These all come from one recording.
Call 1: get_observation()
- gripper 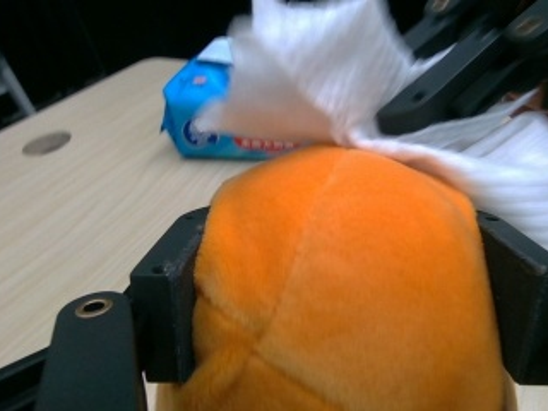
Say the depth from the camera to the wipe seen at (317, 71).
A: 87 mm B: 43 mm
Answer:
A
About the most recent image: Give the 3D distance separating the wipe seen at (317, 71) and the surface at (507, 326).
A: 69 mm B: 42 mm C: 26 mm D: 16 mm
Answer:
A
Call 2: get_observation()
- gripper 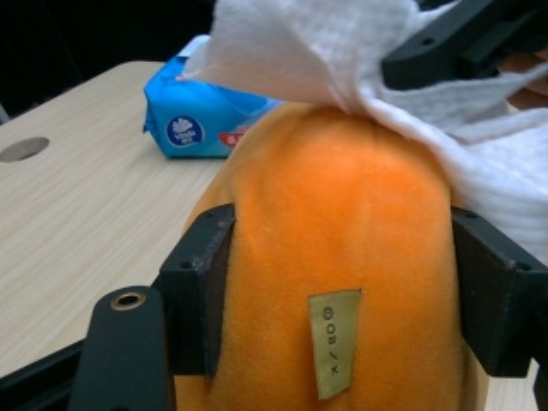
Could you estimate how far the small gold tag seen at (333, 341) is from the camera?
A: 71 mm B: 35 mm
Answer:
A
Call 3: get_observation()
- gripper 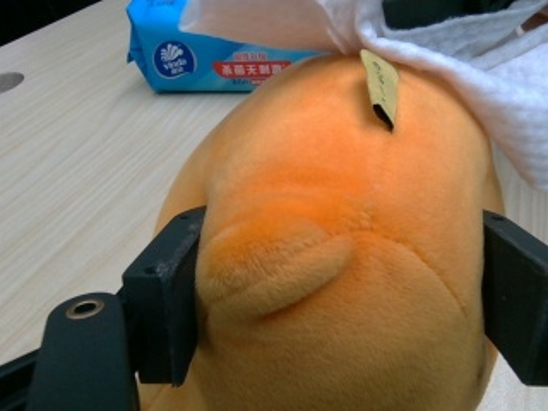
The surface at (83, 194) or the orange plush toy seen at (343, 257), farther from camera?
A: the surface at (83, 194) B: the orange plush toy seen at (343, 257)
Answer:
A
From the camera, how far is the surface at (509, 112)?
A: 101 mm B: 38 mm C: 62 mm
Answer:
A
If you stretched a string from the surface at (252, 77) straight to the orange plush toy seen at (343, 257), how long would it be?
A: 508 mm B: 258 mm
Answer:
B
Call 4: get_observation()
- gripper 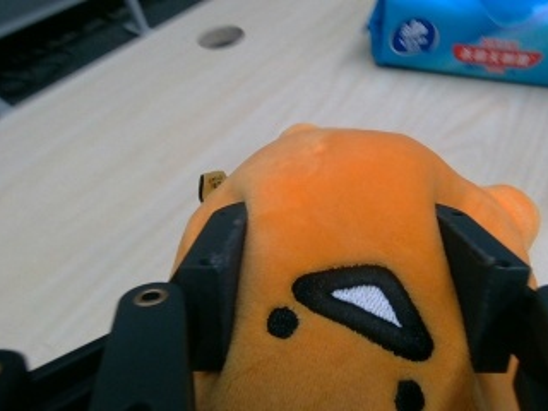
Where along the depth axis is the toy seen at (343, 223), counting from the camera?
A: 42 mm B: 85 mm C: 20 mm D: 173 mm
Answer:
B
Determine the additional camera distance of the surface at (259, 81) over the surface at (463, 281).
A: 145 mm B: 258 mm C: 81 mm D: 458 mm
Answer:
B
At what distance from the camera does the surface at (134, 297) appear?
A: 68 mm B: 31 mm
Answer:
A
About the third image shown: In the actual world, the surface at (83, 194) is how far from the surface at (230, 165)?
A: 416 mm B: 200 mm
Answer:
B
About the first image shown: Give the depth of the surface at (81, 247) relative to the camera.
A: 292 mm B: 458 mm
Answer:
A
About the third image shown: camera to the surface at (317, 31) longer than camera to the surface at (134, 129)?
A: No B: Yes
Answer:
A
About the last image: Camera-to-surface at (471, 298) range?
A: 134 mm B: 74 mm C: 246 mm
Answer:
B
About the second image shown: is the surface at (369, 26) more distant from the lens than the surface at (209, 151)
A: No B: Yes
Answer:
A
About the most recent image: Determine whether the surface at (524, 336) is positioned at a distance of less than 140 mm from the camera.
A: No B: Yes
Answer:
B
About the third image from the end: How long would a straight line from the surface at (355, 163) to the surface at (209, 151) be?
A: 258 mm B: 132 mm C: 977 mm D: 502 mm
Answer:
A
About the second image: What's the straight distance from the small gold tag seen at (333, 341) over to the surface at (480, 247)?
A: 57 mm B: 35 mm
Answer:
B
